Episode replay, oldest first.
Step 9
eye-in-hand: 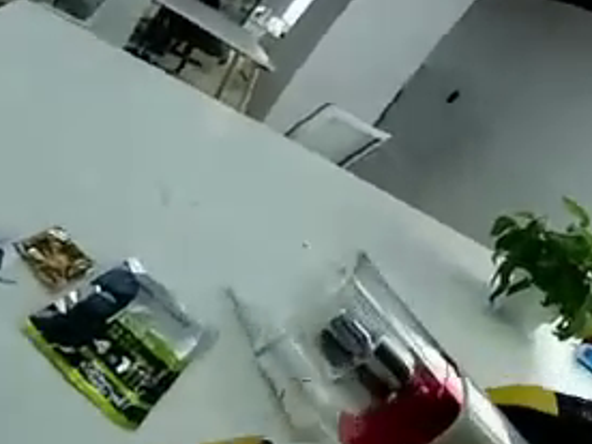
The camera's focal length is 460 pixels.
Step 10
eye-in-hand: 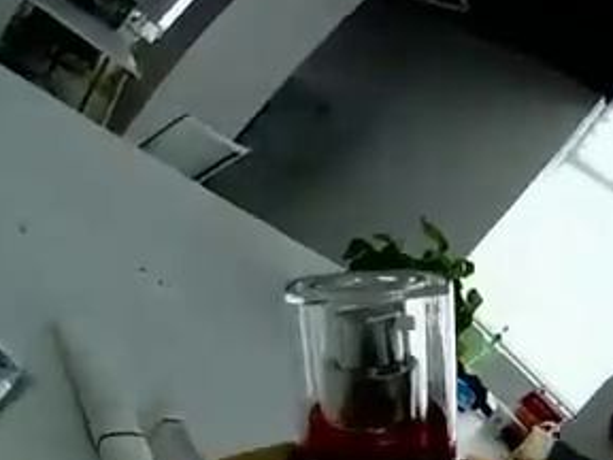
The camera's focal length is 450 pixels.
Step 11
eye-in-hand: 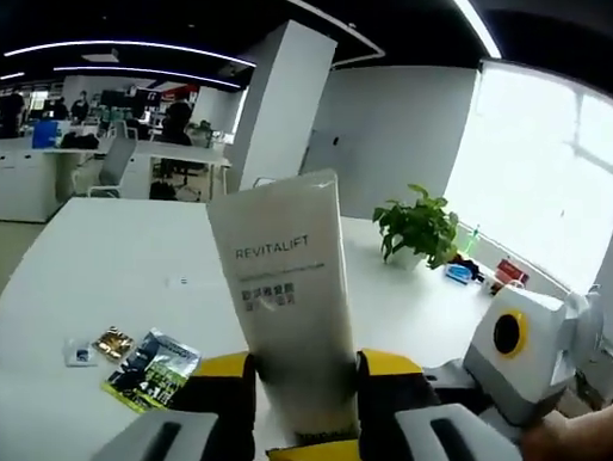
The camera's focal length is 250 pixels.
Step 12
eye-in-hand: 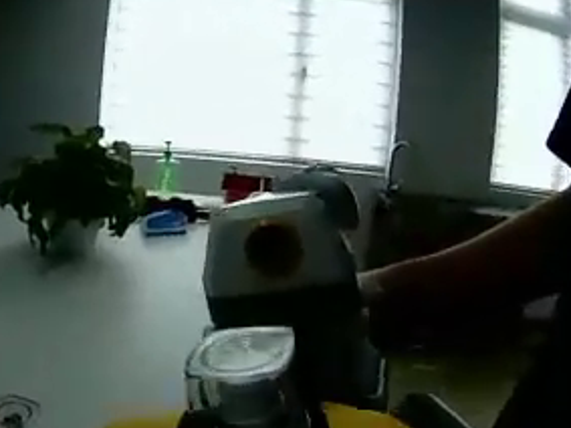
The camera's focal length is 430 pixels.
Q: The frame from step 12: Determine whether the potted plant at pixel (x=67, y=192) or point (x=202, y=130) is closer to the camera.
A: The potted plant at pixel (x=67, y=192).
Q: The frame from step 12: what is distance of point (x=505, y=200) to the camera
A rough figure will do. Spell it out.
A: Ninety-eight inches.
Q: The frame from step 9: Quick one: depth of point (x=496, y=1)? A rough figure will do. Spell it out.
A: One hundred thirty-seven inches.
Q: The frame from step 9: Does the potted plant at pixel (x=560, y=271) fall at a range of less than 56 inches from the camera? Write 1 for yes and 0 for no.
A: 1
